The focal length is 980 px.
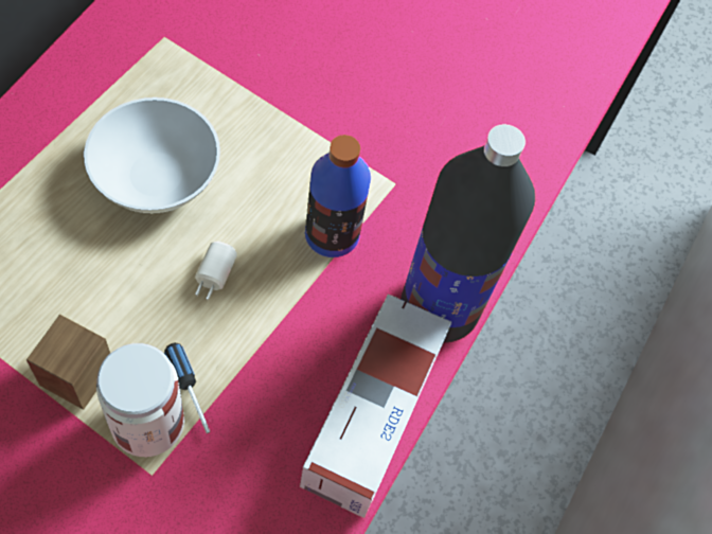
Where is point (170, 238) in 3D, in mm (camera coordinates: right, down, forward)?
(-205, -31, 1080)

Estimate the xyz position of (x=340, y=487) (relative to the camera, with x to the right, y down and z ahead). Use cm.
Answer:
(-1.4, 20.4, 90.8)

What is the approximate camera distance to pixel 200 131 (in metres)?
1.111

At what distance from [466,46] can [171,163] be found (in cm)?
40.6

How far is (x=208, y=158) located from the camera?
1.104 m

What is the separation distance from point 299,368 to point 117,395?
0.733ft

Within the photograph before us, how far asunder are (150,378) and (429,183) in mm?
431

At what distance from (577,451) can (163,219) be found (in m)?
0.995

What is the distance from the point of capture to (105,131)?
1.095m

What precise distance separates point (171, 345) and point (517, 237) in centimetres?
36.9

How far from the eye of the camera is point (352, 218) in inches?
40.21

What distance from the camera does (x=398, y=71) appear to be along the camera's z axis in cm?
121.9

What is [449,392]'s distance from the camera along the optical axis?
1806 mm

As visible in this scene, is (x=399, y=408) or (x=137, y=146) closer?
(x=399, y=408)

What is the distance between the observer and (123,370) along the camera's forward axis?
87.2 cm

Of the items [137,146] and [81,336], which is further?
[137,146]

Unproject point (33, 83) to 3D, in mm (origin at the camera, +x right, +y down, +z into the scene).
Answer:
(-385, -220, 1160)

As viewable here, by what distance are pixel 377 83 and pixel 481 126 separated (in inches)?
5.40

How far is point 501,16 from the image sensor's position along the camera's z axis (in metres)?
1.276

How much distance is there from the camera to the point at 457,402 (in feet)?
5.901
